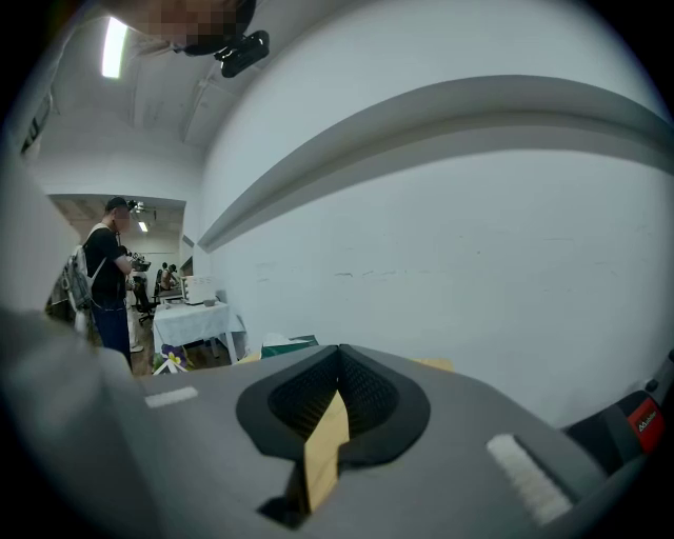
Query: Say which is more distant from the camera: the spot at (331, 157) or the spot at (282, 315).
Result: spot at (282, 315)
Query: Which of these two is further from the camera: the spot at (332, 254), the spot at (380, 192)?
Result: spot at (332, 254)
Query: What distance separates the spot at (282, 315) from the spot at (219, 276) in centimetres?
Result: 127.1
